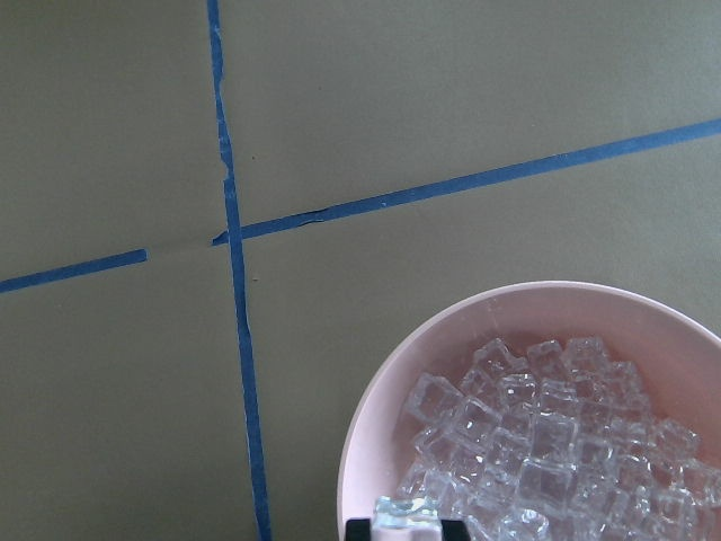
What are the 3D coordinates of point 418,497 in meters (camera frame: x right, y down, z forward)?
(0.031, 0.127, 0.289)

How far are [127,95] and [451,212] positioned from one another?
0.289m

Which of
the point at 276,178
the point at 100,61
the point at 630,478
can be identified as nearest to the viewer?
the point at 630,478

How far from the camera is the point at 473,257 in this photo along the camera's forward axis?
0.355 m

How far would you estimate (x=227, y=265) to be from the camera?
38.6 cm

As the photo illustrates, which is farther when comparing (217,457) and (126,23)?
(126,23)

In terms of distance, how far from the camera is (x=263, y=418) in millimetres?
357

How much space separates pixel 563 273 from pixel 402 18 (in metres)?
0.230

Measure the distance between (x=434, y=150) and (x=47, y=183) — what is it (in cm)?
31.8

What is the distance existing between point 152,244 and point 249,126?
0.118 m

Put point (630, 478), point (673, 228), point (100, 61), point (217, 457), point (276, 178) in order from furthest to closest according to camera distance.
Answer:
point (100, 61), point (276, 178), point (217, 457), point (673, 228), point (630, 478)

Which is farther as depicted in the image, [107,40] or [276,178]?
[107,40]

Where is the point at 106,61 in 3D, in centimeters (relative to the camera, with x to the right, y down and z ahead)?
(-22.0, -17.9, 44.9)

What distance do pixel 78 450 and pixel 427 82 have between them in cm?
37.1

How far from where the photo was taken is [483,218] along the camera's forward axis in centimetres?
35.9

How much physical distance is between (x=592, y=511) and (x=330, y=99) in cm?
32.1

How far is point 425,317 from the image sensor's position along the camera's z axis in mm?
352

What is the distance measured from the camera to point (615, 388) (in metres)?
0.287

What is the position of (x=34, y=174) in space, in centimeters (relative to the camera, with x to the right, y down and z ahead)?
(-27.5, -8.0, 43.7)

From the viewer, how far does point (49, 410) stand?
388mm

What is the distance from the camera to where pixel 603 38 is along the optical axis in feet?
1.218

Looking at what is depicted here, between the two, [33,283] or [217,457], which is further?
[33,283]

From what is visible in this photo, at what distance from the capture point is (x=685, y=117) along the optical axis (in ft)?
1.145
